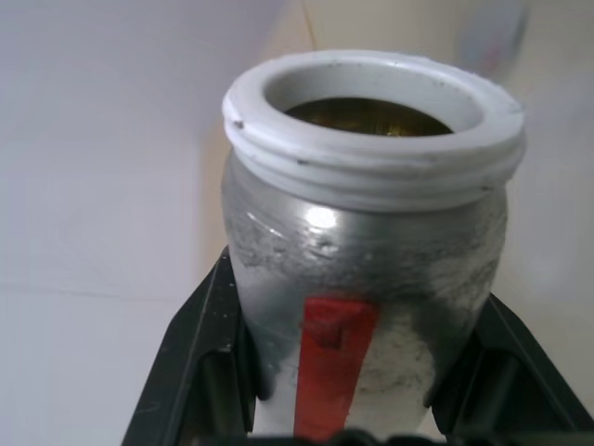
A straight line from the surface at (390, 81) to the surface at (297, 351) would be 4.7 cm long.
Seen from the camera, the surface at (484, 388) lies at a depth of 6.4 cm.
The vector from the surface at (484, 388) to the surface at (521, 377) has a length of 0.7 cm.
